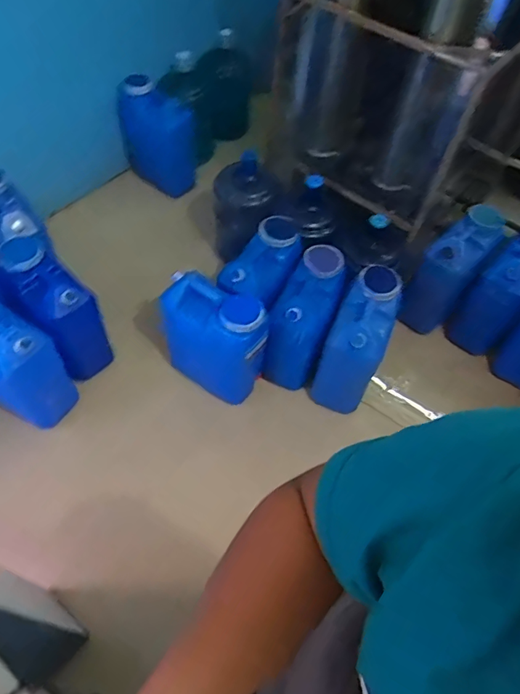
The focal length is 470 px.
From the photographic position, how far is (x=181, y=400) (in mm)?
1501

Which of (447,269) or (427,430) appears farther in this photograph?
(447,269)

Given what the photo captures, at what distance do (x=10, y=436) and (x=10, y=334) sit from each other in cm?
36.3

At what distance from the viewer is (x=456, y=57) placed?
1.12 meters

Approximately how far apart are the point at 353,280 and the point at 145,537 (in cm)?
100.8

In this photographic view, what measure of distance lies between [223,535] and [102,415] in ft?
1.74

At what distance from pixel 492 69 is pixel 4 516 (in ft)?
5.96

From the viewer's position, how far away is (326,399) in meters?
1.61

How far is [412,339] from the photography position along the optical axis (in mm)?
1660

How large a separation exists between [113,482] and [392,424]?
0.93 meters

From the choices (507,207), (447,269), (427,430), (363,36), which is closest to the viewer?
(427,430)

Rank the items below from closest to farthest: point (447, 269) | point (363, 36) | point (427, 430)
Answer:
1. point (427, 430)
2. point (363, 36)
3. point (447, 269)

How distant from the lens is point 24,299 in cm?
141.3

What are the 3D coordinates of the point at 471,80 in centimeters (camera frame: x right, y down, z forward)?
(55.9, -70.6, 125.2)

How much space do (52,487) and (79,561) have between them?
236 millimetres

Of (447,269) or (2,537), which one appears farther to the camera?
(447,269)

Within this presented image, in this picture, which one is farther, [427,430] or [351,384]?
[351,384]

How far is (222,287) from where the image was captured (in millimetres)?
1468

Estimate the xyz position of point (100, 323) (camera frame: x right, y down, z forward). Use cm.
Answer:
(-50.2, -7.2, 148.3)

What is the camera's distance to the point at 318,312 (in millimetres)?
1422

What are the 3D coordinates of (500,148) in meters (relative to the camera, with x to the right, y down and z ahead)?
(0.784, -0.648, 1.540)

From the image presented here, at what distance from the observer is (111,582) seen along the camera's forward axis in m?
1.41

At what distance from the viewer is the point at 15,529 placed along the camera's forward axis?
140.4 centimetres
